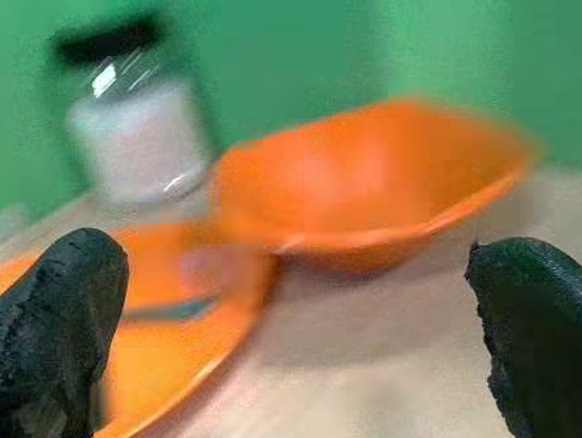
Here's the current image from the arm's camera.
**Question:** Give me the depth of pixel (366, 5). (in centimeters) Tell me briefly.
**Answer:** From the lens, pixel (366, 5) is about 37.1 centimeters away.

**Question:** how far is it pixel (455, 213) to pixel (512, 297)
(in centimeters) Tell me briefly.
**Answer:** Measured in 3D, the distance from pixel (455, 213) to pixel (512, 297) is 15.9 centimeters.

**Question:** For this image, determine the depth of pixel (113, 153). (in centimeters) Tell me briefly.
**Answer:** Relative to the camera, pixel (113, 153) sits at a depth of 44.3 centimeters.

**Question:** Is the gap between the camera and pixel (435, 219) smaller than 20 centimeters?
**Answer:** no

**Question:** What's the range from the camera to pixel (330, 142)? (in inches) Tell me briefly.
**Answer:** Pixel (330, 142) has a depth from the camera of 15.2 inches.

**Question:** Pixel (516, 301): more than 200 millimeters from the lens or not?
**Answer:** no

